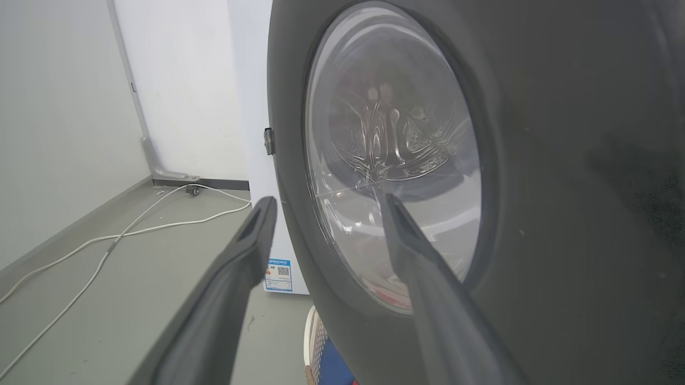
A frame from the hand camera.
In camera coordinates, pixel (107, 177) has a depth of 963 mm.
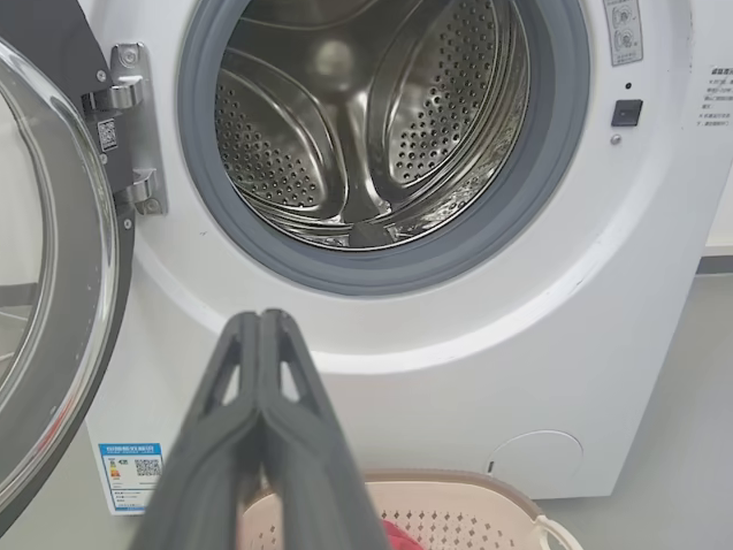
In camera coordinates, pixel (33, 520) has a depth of 647 mm.
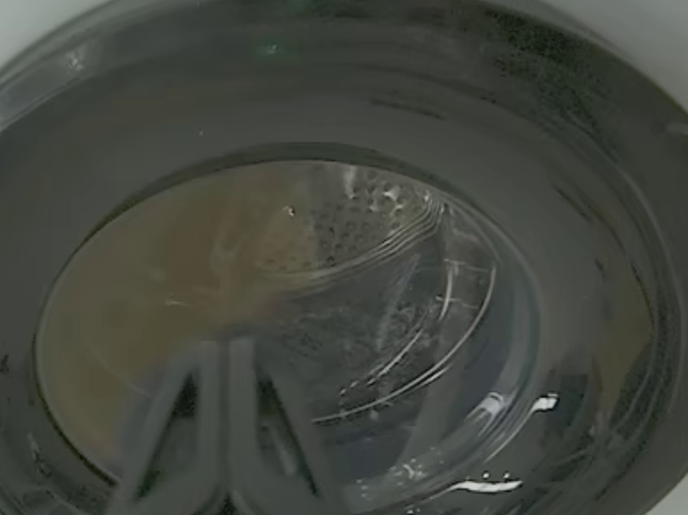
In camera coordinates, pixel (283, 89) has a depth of 382 mm.
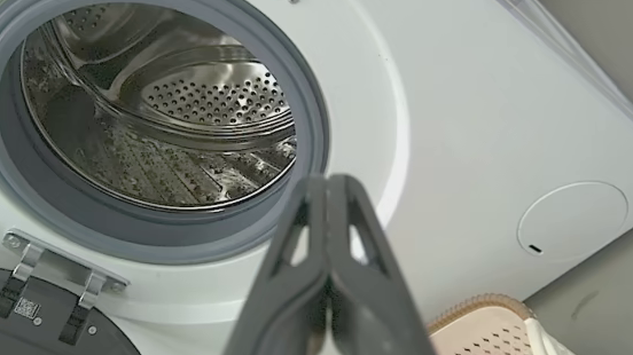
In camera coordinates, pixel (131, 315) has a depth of 687 mm.
